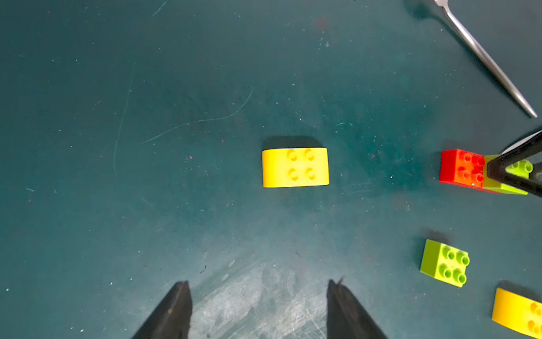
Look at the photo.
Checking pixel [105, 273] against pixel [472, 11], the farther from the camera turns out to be pixel [472, 11].
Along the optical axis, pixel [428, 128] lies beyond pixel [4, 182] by 0.09m.
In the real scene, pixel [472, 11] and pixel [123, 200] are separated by 0.42m, point to point.
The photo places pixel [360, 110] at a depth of 0.27m.
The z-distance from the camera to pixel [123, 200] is 0.22m.
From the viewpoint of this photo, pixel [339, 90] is 0.27m away.
